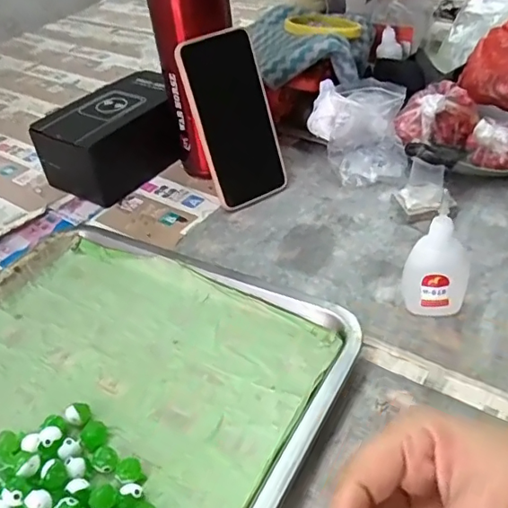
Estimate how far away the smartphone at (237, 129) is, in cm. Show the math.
Opposite edges: (206, 35), (257, 202)
True span across the line of sight ≈ 17.2 cm
Span in pixels = √((257 - 206)² + (202 - 35)²) = 175 px
Focal length ≈ 520 px
Depth = focal length × true span / span in pixels = 520 × 17.2 / 175 = 51.1 cm
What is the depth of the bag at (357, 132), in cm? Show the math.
Opposite edges: (361, 79), (360, 186)
True span across the line of sight ≈ 11.5 cm
Span in pixels = √((361 - 360)² + (186 - 79)²) = 107 px
Depth = focal length × true span / span in pixels = 520 × 11.5 / 107 = 55.9 cm
